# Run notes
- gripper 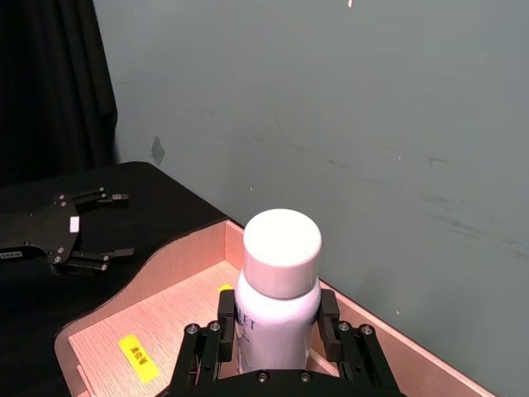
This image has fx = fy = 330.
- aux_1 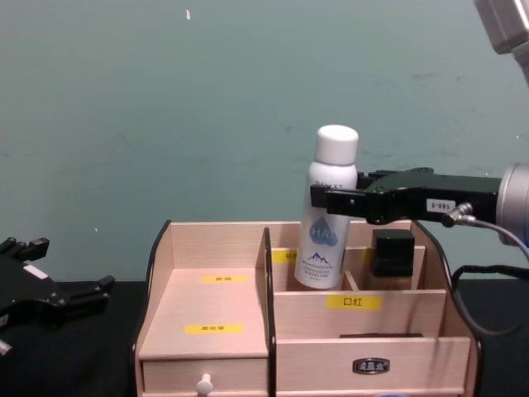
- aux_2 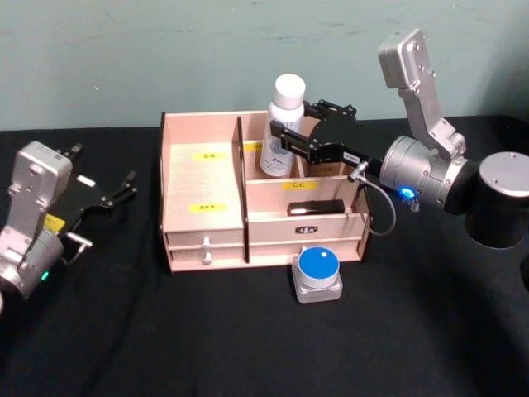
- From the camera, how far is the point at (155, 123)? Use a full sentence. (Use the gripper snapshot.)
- The camera sees the point at (155, 123) at a depth of 766 mm.
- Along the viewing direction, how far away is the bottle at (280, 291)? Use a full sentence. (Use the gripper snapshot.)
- The estimated depth of the bottle at (280, 291) from the camera is 135 mm.
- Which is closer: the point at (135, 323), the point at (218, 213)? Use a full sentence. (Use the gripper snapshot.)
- Of the point at (135, 323) and the point at (218, 213), the lower depth value goes to the point at (135, 323).
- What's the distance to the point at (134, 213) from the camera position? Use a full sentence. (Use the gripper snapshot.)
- The estimated depth of the point at (134, 213) from the camera is 628 mm.
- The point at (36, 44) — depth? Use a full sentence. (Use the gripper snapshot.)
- The z-distance from the camera to the point at (36, 44) is 790 mm.
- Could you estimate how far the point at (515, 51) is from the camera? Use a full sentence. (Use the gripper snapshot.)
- The distance from the camera to the point at (515, 51) is 271 mm.
